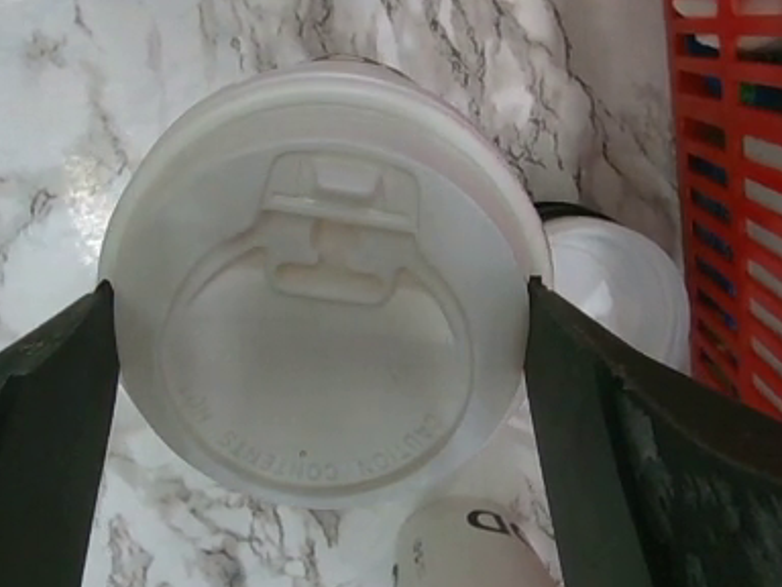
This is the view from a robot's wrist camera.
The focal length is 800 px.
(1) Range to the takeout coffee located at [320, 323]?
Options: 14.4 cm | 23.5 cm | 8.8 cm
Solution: 14.4 cm
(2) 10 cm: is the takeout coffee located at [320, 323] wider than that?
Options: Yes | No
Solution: No
